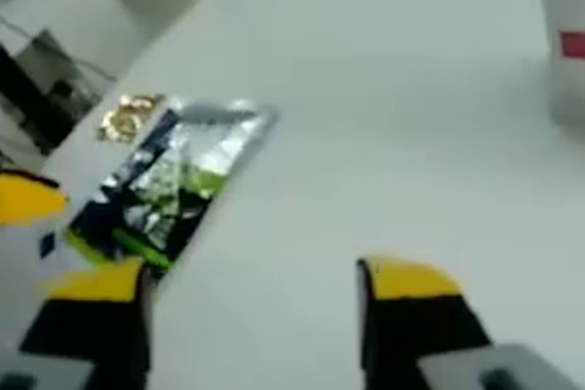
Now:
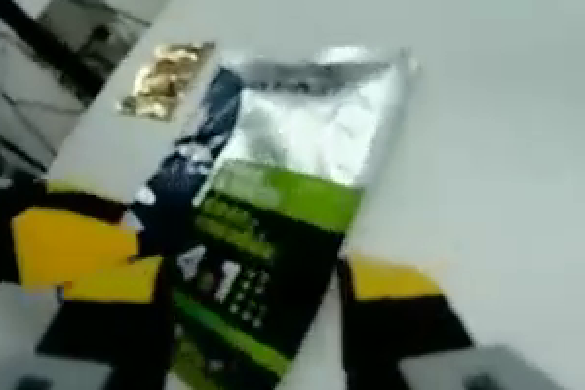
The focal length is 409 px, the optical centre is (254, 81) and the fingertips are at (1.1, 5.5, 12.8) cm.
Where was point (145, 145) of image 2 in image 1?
[112, 159]
